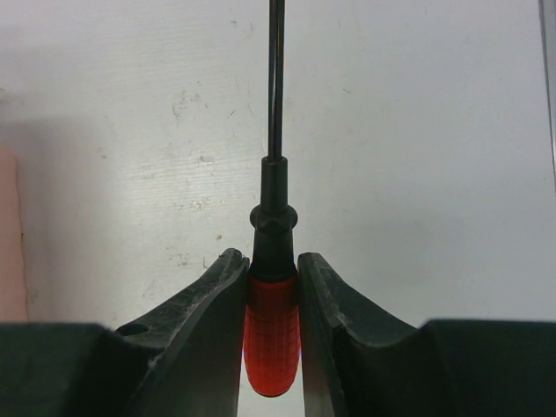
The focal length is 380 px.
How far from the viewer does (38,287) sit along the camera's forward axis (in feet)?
1.19

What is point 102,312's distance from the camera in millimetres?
361

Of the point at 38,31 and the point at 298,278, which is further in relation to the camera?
the point at 38,31

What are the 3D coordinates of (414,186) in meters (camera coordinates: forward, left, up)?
(0.349, -0.125, 0.021)

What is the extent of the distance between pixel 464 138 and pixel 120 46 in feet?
1.07

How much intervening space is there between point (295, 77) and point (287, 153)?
0.228 feet

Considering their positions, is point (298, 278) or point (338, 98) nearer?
point (298, 278)

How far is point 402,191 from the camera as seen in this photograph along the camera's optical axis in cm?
34.9

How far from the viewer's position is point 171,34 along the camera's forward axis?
35.0 centimetres

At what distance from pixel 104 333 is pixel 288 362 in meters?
0.12

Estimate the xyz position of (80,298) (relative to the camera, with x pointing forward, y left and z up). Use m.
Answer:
(0.361, 0.188, -0.086)

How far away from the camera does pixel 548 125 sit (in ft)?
1.13

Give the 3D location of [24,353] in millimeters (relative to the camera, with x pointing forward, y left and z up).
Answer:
(32, 22, -12)

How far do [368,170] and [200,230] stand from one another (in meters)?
0.17

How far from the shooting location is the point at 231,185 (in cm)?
35.4

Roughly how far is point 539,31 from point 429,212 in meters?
0.19

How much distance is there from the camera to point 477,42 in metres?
0.34

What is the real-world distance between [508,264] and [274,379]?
29.5 cm

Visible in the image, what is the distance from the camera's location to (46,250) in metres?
0.36

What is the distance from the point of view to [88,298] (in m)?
0.36
